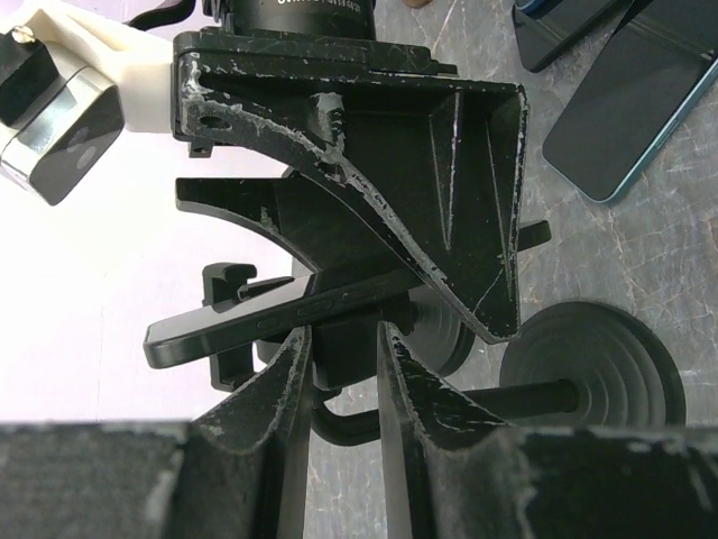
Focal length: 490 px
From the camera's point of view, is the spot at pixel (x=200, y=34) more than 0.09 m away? yep
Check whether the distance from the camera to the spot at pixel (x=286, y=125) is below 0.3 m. yep
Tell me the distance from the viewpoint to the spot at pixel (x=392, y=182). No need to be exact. around 0.15 m
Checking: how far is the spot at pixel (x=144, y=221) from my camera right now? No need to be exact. around 0.62 m
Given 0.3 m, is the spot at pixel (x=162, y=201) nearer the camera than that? nope
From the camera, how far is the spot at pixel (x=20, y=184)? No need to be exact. around 0.15 m
